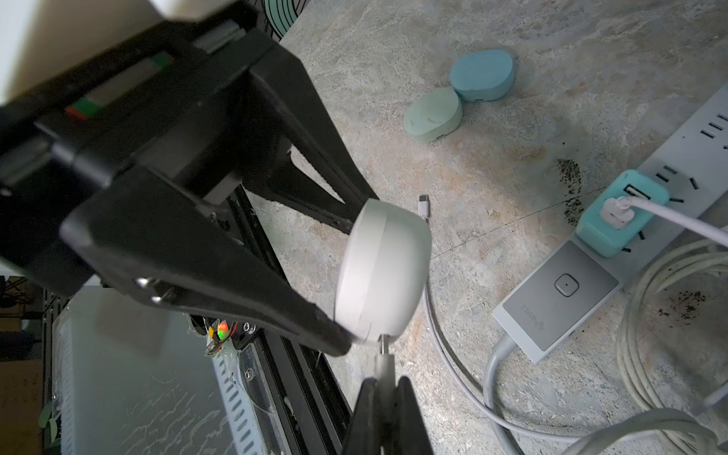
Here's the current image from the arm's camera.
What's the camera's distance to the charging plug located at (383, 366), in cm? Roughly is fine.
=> roughly 9 centimeters
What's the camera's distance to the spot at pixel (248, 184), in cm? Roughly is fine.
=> roughly 15 centimeters
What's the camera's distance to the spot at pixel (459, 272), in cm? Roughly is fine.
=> roughly 28 centimeters
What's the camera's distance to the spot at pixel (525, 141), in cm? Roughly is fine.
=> roughly 27 centimeters
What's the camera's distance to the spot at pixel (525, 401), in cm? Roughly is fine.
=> roughly 23 centimeters
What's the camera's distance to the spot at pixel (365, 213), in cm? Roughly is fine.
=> roughly 10 centimeters
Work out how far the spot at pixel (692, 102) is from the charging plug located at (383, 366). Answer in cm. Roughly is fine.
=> roughly 30 centimeters
